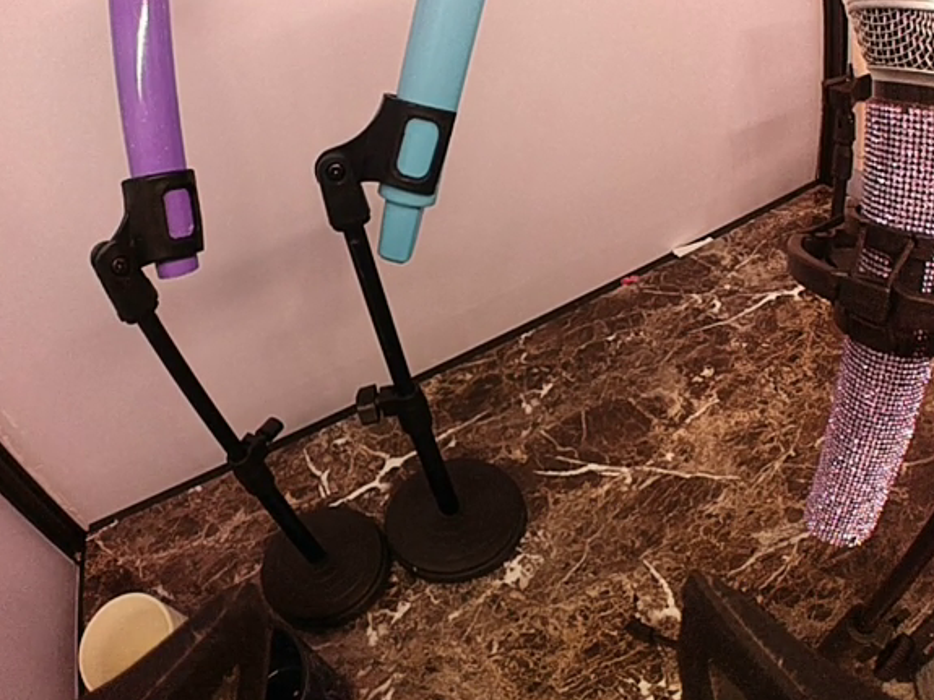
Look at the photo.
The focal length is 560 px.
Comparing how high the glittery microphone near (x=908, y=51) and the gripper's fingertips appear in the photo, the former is higher.
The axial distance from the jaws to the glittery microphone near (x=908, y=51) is 8 centimetres.
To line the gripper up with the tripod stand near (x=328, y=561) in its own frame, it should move 11 centimetres left and 25 centimetres down.
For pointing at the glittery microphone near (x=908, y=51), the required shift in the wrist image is up.
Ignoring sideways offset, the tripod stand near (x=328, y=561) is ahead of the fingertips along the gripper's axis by 23 centimetres.
